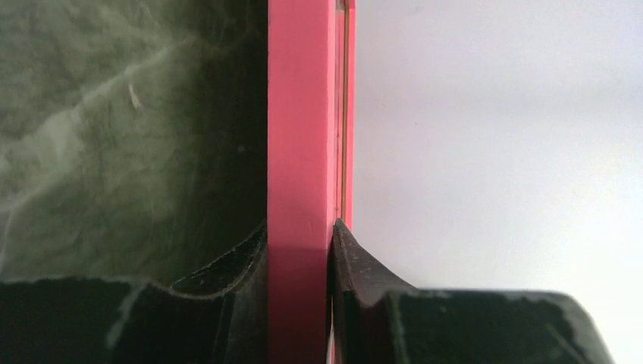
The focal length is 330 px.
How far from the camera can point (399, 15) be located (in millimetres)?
465

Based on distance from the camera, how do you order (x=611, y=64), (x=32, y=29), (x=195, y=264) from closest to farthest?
1. (x=32, y=29)
2. (x=195, y=264)
3. (x=611, y=64)

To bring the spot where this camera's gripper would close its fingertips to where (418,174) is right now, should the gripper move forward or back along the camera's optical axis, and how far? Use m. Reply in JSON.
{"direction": "forward", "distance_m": 0.324}

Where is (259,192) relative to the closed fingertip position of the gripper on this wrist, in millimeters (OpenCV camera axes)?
(-34, -12, 66)

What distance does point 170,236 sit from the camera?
137mm

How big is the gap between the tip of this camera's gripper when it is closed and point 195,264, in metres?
0.057

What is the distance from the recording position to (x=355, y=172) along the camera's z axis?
19.57 inches

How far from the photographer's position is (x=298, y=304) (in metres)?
0.106

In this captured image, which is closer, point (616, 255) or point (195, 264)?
point (195, 264)

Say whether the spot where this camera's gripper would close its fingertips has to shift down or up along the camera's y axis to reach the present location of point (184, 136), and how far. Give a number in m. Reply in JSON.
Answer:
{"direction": "up", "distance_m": 0.038}

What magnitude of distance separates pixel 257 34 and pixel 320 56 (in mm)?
130

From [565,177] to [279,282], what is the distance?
46.5cm

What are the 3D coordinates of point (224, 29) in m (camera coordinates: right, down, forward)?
(-0.051, -0.082, 0.173)

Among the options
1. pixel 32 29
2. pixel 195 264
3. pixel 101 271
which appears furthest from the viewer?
pixel 195 264

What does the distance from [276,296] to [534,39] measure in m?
0.488

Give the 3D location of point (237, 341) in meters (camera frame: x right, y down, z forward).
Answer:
(-0.017, 0.033, 0.068)

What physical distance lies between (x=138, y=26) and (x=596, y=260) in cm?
54.8

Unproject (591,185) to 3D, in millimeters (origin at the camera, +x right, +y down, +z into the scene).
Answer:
(351, 2, 419)

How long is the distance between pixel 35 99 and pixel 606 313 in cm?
59.5

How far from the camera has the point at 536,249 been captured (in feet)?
1.443

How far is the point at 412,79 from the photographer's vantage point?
0.467 m

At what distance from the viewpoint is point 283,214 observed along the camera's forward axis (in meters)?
0.103

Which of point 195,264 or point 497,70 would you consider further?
point 497,70

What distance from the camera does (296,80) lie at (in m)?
0.100

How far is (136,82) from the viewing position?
11.8cm

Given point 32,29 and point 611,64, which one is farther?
point 611,64
